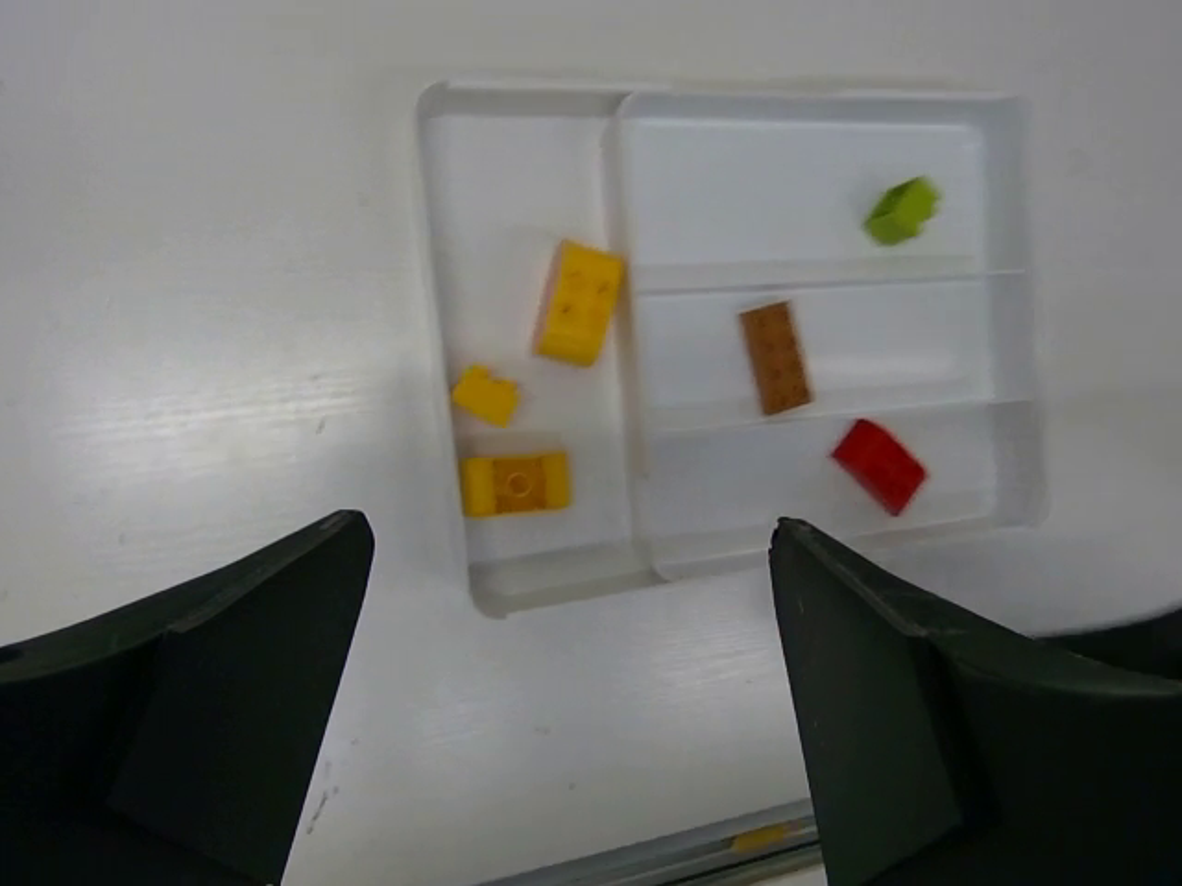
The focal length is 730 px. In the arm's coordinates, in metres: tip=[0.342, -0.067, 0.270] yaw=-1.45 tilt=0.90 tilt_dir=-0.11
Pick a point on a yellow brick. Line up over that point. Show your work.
Yellow brick: at (490, 397)
Going straight down, the gripper lands at: (455, 475)
Gap right in the image ≈ 0.016 m
Gap up in the image ≈ 0.040 m
Image right, in the arm's axes = (cos(yaw), sin(yaw)) = (cos(-1.45), sin(-1.45)) = (0.121, -0.993)
Image up, in the arm's axes = (-sin(yaw), cos(yaw)) = (0.993, 0.121)
Move = gap right × image right + gap up × image up = 0.016 × (0.121, -0.993) + 0.040 × (0.993, 0.121) = (0.042, -0.011) m
New position = tip + move = (0.342, -0.067) + (0.042, -0.011) = (0.384, -0.078) m
Distance to move = √(0.042² + (-0.011)²) = 0.043 m
Lined up before the move (within 0.02 m)? 0.043 ≥ 0.02, so no
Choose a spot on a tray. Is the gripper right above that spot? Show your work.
Tray: at (732, 198)
Going straight down, the gripper lands at: (455, 475)
Gap right in the image ≈ 0.162 m
Gap up in the image ≈ 0.164 m
Image right, in the arm's axes = (cos(yaw), sin(yaw)) = (cos(-1.45), sin(-1.45)) = (0.121, -0.993)
Image up, in the arm's axes = (-sin(yaw), cos(yaw)) = (0.993, 0.121)
Move = gap right × image right + gap up × image up = 0.162 × (0.121, -0.993) + 0.164 × (0.993, 0.121) = (0.182, -0.141) m
New position = tip + move = (0.342, -0.067) + (0.182, -0.141) = (0.524, -0.208) m
Distance to move = √(0.182² + (-0.141)²) = 0.230 m
Lined up (within 0.02 m)? 0.230 ≥ 0.02, so no
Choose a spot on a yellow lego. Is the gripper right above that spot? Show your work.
Yellow lego: at (584, 285)
Going straight down, the gripper lands at: (455, 475)
Gap right in the image ≈ 0.062 m
Gap up in the image ≈ 0.098 m
Image right, in the arm's axes = (cos(yaw), sin(yaw)) = (cos(-1.45), sin(-1.45)) = (0.121, -0.993)
Image up, in the arm's axes = (-sin(yaw), cos(yaw)) = (0.993, 0.121)
Move = gap right × image right + gap up × image up = 0.062 × (0.121, -0.993) + 0.098 × (0.993, 0.121) = (0.105, -0.050) m
New position = tip + move = (0.342, -0.067) + (0.105, -0.050) = (0.447, -0.117) m
Distance to move = √(0.105² + (-0.050)²) = 0.116 m
Lined up (within 0.02 m)? 0.116 ≥ 0.02, so no
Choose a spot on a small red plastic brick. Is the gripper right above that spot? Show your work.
Small red plastic brick: at (876, 460)
Going straight down, the gripper lands at: (455, 475)
Gap right in the image ≈ 0.253 m
Gap up in the image ≈ 0.008 m
Image right, in the arm's axes = (cos(yaw), sin(yaw)) = (cos(-1.45), sin(-1.45)) = (0.121, -0.993)
Image up, in the arm's axes = (-sin(yaw), cos(yaw)) = (0.993, 0.121)
Move = gap right × image right + gap up × image up = 0.253 × (0.121, -0.993) + 0.008 × (0.993, 0.121) = (0.039, -0.250) m
New position = tip + move = (0.342, -0.067) + (0.039, -0.250) = (0.381, -0.317) m
Distance to move = √(0.039² + (-0.250)²) = 0.253 m
Lined up (within 0.02 m)? 0.253 ≥ 0.02, so no
